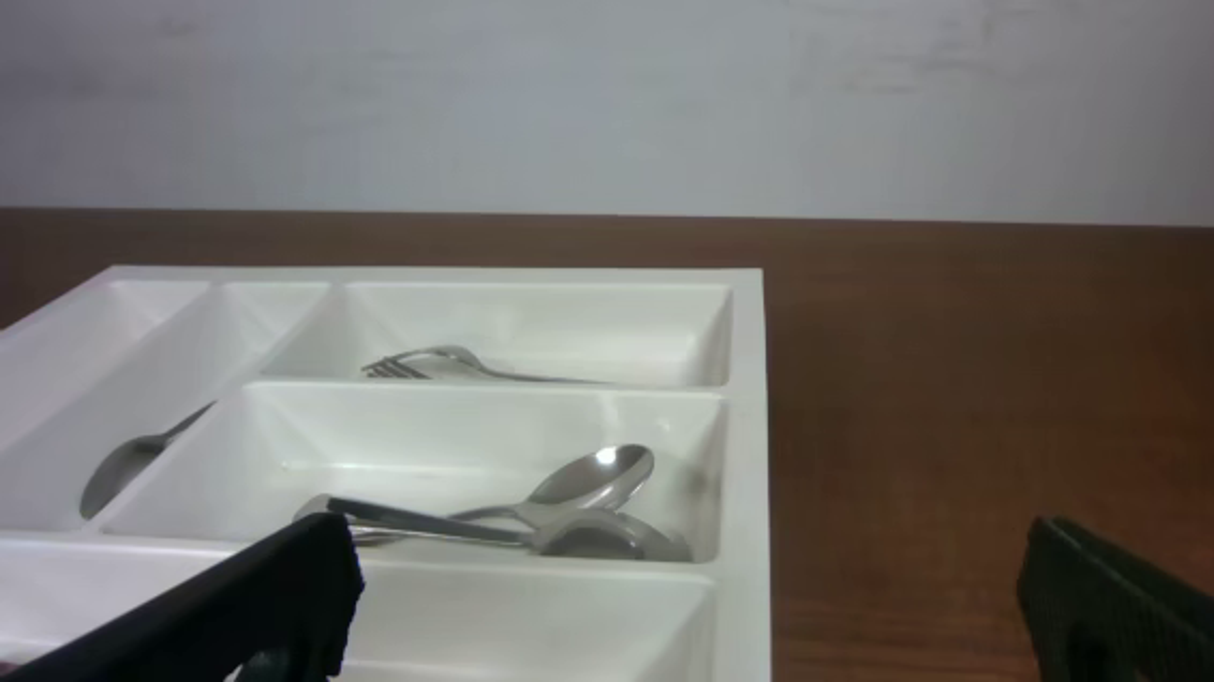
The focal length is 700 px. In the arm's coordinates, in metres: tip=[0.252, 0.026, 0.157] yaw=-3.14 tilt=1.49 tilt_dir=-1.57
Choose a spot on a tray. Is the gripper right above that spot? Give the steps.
Tray: pixel (164, 339)
Where the gripper would land: below the picture
Error right in the picture ~ -0.302 m
Error up in the picture ~ 0.265 m
Picture right, in the arm's axes = (cos(yaw), sin(yaw)) = (cos(-3.14), sin(-3.14)) = (-1.000, -0.002)
Picture up, in the arm's axes = (-sin(yaw), cos(yaw)) = (0.002, -1.000)
Move = error right * picture right + error up * picture up = -0.302 * (-1.000, -0.002) + 0.265 * (0.002, -1.000) = (0.303, -0.264) m
New position = tip + move = (0.252, 0.026) + (0.303, -0.264) = (0.555, -0.238) m
Distance to move = sqrt(0.303**2 + (-0.264)**2) = 0.402 m
Lined up (within 0.02 m)? 0.402 >= 0.02, so no
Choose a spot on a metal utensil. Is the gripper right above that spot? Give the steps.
Metal utensil: pixel (140, 445)
Where the gripper would land: below the picture
Error right in the picture ~ -0.285 m
Error up in the picture ~ 0.205 m
Picture right, in the arm's axes = (cos(yaw), sin(yaw)) = (cos(-3.14), sin(-3.14)) = (-1.000, -0.002)
Picture up, in the arm's axes = (-sin(yaw), cos(yaw)) = (0.002, -1.000)
Move = error right * picture right + error up * picture up = -0.285 * (-1.000, -0.002) + 0.205 * (0.002, -1.000) = (0.285, -0.204) m
New position = tip + move = (0.252, 0.026) + (0.285, -0.204) = (0.537, -0.178) m
Distance to move = sqrt(0.285**2 + (-0.204)**2) = 0.350 m
Lined up (within 0.02 m)? 0.350 >= 0.02, so no
